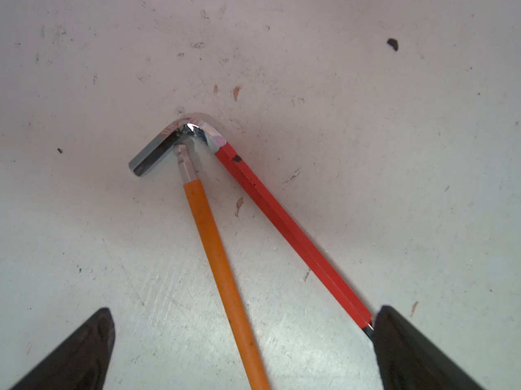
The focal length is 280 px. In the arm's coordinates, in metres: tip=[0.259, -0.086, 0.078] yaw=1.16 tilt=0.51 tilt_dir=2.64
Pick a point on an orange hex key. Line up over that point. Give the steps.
Orange hex key: at (215, 252)
Where the gripper would land: (233, 268)
Error right in the picture ≈ -0.011 m
Error up in the picture ≈ 0.010 m
Picture right, in the arm's axes = (cos(yaw), sin(yaw)) = (cos(1.16), sin(1.16)) = (0.399, 0.917)
Picture up, in the arm's axes = (-sin(yaw), cos(yaw)) = (-0.917, 0.399)
Move = error right · picture right + error up · picture up = -0.011 · (0.399, 0.917) + 0.010 · (-0.917, 0.399) = (-0.014, -0.006) m
New position = tip + move = (0.259, -0.086) + (-0.014, -0.006) = (0.245, -0.092) m
Distance to move = √((-0.014)² + (-0.006)²) = 0.015 m
Lined up before the move (within 0.02 m)? 0.015 < 0.02, so yes
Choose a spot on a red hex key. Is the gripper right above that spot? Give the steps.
Red hex key: at (288, 226)
Where the gripper would land: (233, 268)
Error right in the picture ≈ 0.032 m
Error up in the picture ≈ 0.023 m
Picture right, in the arm's axes = (cos(yaw), sin(yaw)) = (cos(1.16), sin(1.16)) = (0.399, 0.917)
Picture up, in the arm's axes = (-sin(yaw), cos(yaw)) = (-0.917, 0.399)
Move = error right · picture right + error up · picture up = 0.032 · (0.399, 0.917) + 0.023 · (-0.917, 0.399) = (-0.008, 0.039) m
New position = tip + move = (0.259, -0.086) + (-0.008, 0.039) = (0.251, -0.047) m
Distance to move = √((-0.008)² + 0.039²) = 0.040 m
Lined up (within 0.02 m)? 0.040 ≥ 0.02, so no
